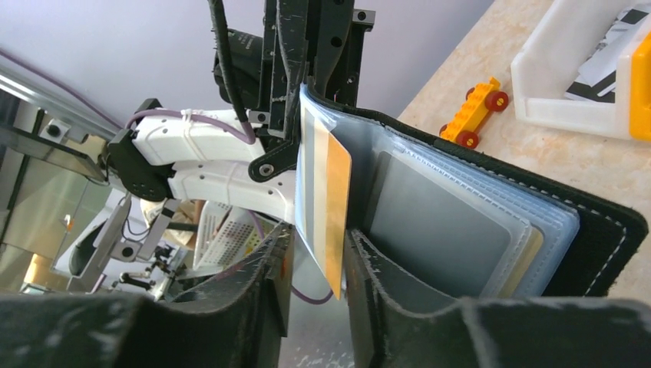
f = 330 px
If I'm looking through this camera, how far away is the surface at (487, 248)? Measure in mm. About 99 mm.
If I'm looking through this camera, how far away is the surface at (70, 212)? Measure in mm. About 3772 mm.
I'd like to know which is nearer the camera: the surface at (629, 179) or the surface at (299, 50). The surface at (299, 50).
What's the camera depth reading for the surface at (124, 165)? Measure in mm. About 429 mm.
The surface at (333, 125) is how far from the surface at (213, 303)? Measure in mm. About 86 mm.
Give the 3D distance separating the surface at (124, 165) and the surface at (299, 50). Measure in mm. About 338 mm.
How far is the surface at (213, 303) from me, looking through this camera? Measure in mm. About 67 mm.
